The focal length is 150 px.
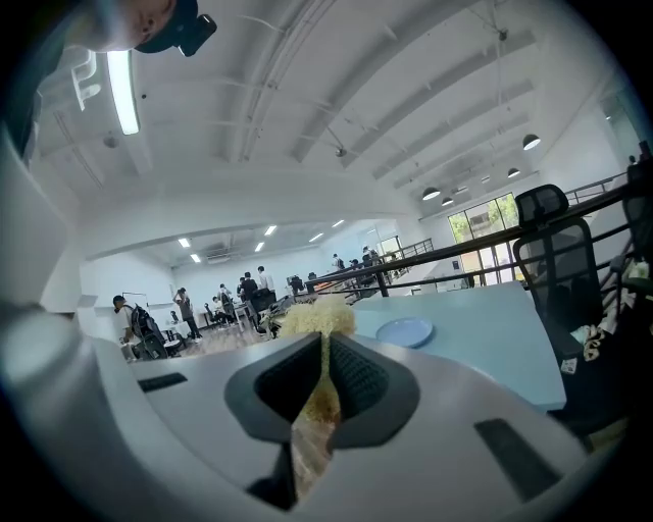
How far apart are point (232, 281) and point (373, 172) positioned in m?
6.557

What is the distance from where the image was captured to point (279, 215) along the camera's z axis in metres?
2.679

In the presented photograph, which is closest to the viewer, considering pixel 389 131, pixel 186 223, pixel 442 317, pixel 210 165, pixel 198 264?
pixel 442 317

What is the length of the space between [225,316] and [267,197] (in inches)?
199.38

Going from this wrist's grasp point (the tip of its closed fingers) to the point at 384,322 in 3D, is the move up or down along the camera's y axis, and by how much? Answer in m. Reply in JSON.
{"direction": "down", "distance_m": 0.327}

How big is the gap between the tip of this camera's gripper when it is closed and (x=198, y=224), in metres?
2.618

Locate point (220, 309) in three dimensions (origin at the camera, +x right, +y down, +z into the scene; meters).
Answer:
(-3.964, 2.072, 4.979)

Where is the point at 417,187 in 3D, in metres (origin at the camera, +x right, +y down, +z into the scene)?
(3.988, -2.936, 5.719)

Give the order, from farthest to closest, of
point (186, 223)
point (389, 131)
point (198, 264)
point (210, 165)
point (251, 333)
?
point (198, 264), point (251, 333), point (389, 131), point (210, 165), point (186, 223)

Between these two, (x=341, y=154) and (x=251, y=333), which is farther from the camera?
(x=251, y=333)

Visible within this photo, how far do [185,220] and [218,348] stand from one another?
10.407 feet

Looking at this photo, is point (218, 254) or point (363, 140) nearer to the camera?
point (363, 140)

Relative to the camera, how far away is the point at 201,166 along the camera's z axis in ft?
6.587

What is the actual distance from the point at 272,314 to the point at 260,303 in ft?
4.316

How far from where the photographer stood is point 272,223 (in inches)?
103.64

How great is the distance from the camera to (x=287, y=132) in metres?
2.354

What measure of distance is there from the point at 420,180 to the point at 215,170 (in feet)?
22.311

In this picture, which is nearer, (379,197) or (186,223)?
(186,223)

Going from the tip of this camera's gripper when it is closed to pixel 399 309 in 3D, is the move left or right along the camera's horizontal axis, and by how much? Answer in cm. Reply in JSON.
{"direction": "right", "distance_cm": 48.1}

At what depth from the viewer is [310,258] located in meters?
6.001

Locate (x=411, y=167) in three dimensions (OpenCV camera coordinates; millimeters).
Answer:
(3046, -3087, 4567)

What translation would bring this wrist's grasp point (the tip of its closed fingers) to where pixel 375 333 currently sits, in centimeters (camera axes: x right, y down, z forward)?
(24.1, 31.3, 53.8)

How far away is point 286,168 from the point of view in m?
2.953

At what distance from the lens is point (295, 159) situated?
3.135m

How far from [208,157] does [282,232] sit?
3628 mm

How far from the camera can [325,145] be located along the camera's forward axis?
2966 millimetres

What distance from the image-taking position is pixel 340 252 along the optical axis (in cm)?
586.4
